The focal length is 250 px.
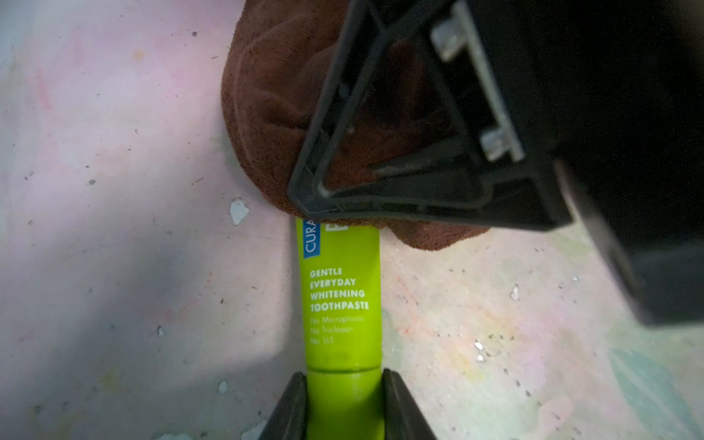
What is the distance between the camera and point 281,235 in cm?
11.8

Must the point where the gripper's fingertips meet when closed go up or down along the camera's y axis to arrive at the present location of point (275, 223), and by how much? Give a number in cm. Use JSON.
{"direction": "up", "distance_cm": 5.3}

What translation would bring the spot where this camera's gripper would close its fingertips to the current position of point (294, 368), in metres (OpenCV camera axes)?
(-0.022, 0.005, 0.010)

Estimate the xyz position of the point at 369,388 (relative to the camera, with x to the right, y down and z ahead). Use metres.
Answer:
(0.008, 0.050, 0.083)

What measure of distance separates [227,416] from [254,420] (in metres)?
0.01

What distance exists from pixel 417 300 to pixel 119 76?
19.0 centimetres

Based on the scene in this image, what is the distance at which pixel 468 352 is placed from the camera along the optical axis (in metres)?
0.11

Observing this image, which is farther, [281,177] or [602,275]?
[602,275]

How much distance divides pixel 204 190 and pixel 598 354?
19.8 cm

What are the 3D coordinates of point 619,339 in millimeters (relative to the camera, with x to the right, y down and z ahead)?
(125, 47, 112)

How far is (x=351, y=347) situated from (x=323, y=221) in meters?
0.04

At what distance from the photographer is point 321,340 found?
0.279ft

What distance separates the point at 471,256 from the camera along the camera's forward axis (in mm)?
117

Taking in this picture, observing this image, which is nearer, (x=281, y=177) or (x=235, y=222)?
(x=281, y=177)

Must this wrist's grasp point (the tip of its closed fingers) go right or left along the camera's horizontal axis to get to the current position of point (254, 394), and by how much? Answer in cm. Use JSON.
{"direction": "left", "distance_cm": 3.8}

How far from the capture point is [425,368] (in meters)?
0.10

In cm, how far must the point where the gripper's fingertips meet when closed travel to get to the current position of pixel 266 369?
3.6

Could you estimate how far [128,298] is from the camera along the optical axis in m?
0.11

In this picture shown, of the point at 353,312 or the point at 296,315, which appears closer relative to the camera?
the point at 353,312

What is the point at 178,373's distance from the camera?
0.10 m

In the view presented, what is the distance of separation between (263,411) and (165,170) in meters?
0.12

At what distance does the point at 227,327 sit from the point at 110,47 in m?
0.16

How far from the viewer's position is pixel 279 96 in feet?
0.32

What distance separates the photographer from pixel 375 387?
8.5cm

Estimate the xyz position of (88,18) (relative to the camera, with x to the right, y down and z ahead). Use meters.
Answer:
(-0.144, -0.111, 0.138)
